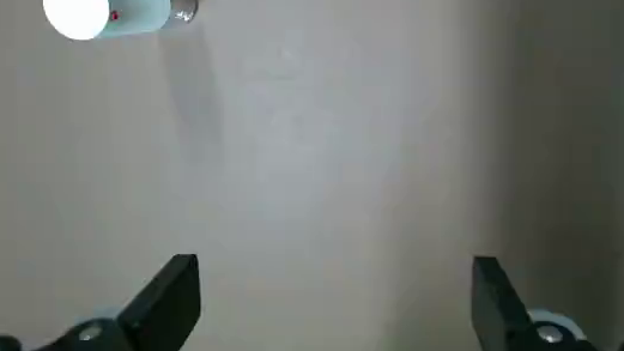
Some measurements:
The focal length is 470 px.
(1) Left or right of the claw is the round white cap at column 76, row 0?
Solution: left
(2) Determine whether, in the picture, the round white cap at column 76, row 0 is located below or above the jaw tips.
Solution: above
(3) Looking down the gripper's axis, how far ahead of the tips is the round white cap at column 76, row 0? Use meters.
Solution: 0.241 m
